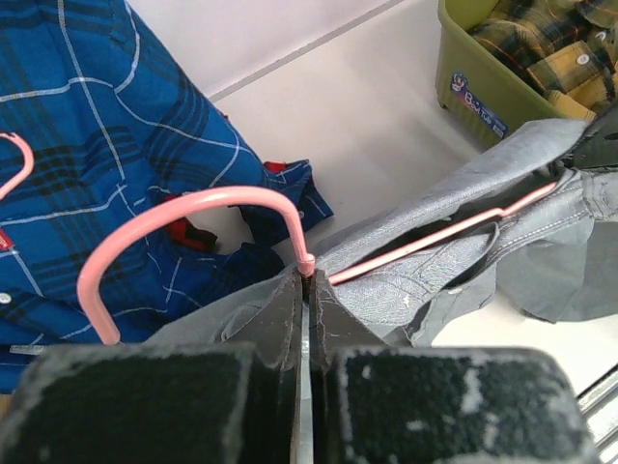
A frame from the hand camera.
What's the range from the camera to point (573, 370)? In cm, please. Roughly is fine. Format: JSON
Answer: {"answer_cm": 45}
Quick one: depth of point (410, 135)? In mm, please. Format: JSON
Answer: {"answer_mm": 633}
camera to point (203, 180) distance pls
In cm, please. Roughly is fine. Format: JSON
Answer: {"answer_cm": 41}
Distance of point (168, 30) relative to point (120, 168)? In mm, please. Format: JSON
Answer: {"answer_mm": 375}
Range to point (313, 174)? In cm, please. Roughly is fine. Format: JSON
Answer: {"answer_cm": 62}
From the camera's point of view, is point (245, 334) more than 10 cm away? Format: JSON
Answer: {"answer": false}
